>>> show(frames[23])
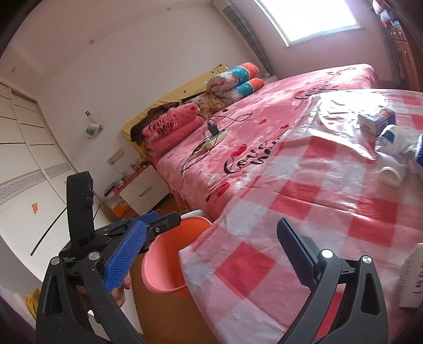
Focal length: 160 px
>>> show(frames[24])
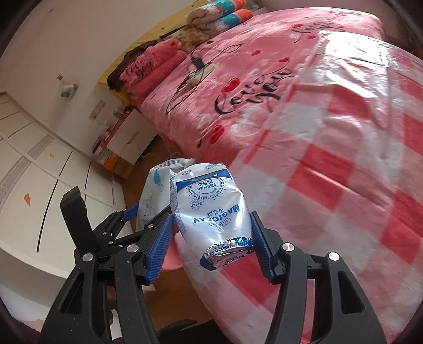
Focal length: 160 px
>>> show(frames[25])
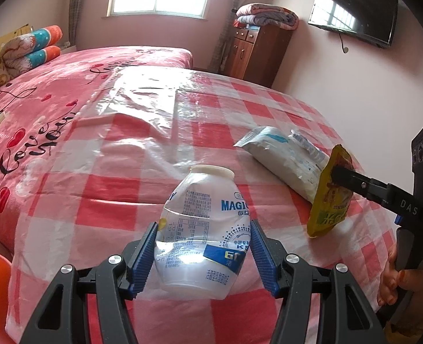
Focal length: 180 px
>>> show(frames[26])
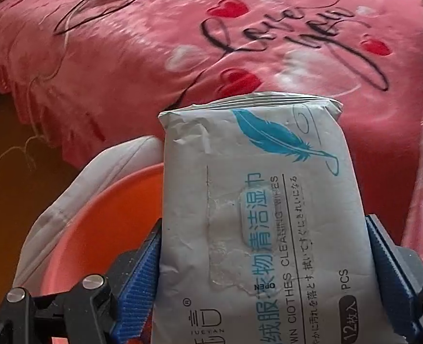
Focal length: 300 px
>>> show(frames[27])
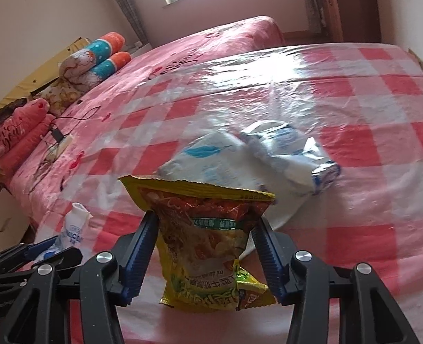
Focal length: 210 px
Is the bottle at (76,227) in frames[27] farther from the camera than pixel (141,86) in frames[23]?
No.
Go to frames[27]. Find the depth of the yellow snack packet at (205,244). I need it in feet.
Approx. 0.3 feet.
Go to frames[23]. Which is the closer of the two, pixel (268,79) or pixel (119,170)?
Pixel (119,170).
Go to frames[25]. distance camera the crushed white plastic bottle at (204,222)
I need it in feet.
Approx. 0.4 feet.
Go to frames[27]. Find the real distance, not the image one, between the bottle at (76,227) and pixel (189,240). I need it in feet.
Approx. 0.5 feet.
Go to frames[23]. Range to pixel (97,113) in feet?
Approx. 5.4 feet.
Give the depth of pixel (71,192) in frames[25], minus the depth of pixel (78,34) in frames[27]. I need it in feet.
-5.8 feet.
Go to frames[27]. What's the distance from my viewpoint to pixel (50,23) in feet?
Approx. 5.0 feet.
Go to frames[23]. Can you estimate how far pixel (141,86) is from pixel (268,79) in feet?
Approx. 6.4 feet.
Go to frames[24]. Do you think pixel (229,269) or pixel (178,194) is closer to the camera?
Pixel (178,194).
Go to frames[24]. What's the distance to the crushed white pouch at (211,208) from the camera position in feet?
Approx. 0.4 feet.
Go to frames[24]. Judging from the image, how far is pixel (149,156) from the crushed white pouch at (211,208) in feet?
Approx. 5.6 feet.
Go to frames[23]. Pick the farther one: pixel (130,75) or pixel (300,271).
Pixel (130,75).
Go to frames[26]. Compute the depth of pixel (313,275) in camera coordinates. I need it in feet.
Approx. 0.3 feet.
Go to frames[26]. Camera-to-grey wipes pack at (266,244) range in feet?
Approx. 0.3 feet.
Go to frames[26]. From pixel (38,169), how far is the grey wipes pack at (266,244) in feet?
Approx. 3.2 feet.
